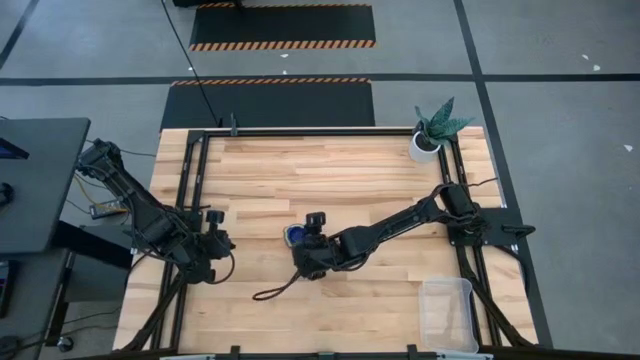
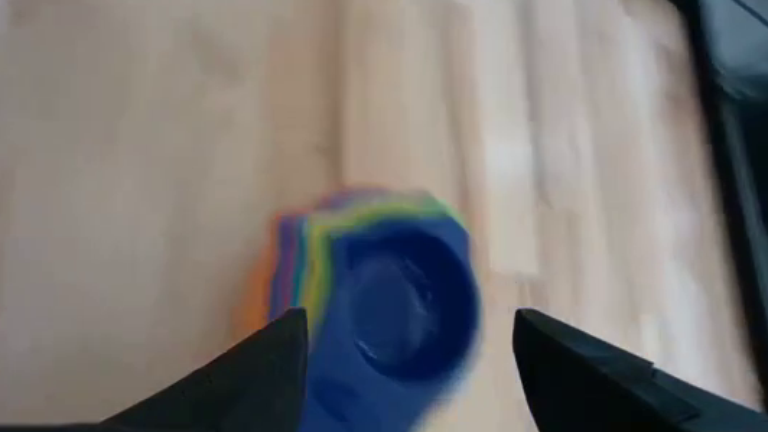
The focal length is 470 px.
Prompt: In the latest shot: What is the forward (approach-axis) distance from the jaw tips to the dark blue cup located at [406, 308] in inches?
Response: 1.5

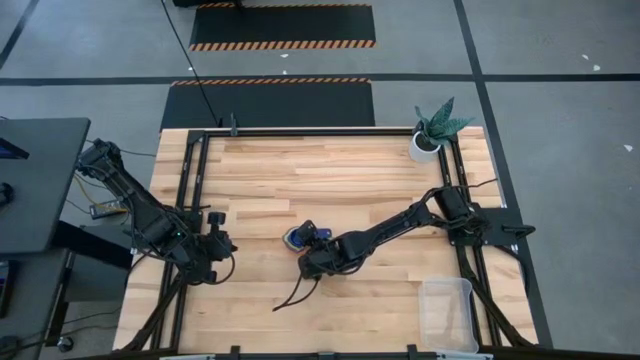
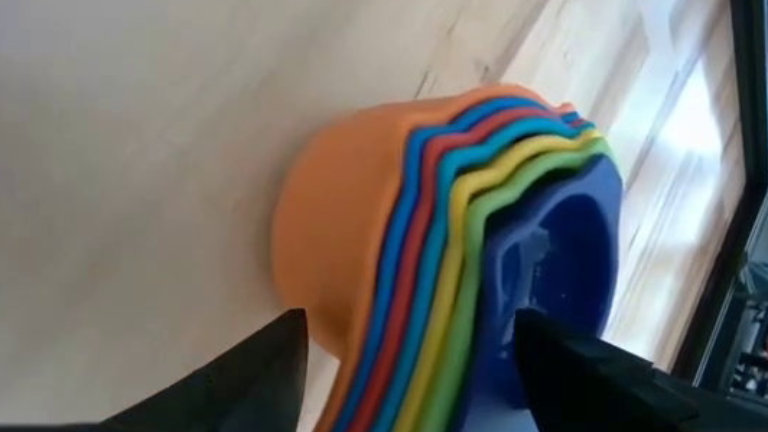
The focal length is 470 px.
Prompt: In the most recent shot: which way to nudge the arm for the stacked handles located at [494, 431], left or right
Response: right

